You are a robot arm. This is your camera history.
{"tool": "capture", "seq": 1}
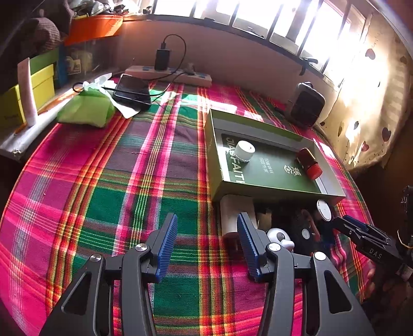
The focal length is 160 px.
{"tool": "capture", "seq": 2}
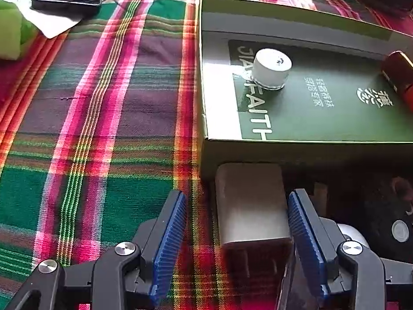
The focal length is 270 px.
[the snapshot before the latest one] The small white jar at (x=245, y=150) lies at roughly 21 centimetres from the camera.
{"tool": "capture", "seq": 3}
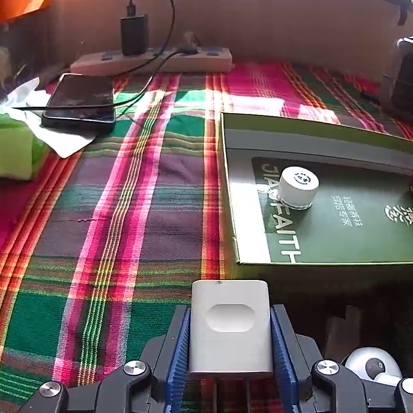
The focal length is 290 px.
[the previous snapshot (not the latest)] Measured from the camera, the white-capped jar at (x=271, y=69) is 18 centimetres away.
